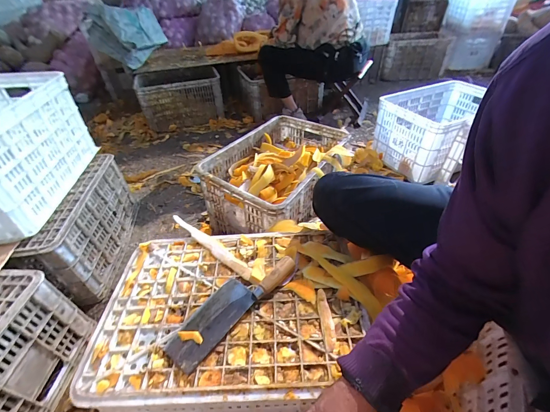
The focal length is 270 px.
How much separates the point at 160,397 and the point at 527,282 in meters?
0.496

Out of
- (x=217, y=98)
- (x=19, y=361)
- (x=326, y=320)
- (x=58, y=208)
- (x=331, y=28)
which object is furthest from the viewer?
(x=217, y=98)

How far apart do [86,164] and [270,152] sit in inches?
26.07

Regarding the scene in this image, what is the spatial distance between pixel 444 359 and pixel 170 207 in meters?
1.113

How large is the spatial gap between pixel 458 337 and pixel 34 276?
84.1 centimetres

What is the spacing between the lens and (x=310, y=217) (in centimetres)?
96.4

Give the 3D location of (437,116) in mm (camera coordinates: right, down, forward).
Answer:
(938, -517, 1555)

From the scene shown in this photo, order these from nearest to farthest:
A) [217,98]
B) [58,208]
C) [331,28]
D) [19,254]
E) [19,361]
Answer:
[19,361] < [19,254] < [58,208] < [331,28] < [217,98]

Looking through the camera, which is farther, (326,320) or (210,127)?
(210,127)

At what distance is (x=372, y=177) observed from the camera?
571 millimetres

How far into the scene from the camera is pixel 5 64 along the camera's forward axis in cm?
184.6

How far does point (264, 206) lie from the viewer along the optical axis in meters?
0.744

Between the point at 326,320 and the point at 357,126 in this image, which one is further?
the point at 357,126

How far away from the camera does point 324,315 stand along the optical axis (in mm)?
497

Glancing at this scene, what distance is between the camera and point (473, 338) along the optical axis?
0.318 m

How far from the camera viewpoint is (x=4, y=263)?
66.1 centimetres

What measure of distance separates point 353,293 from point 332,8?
1.623 m

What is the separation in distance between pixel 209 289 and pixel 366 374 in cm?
35.5

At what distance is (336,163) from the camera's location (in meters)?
0.921

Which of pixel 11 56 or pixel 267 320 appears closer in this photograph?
pixel 267 320

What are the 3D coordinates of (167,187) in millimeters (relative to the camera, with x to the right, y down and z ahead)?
(-514, -89, 1285)

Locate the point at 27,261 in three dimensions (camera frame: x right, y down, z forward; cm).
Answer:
(-66.0, 14.7, 71.6)

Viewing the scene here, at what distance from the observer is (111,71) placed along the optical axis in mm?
1807
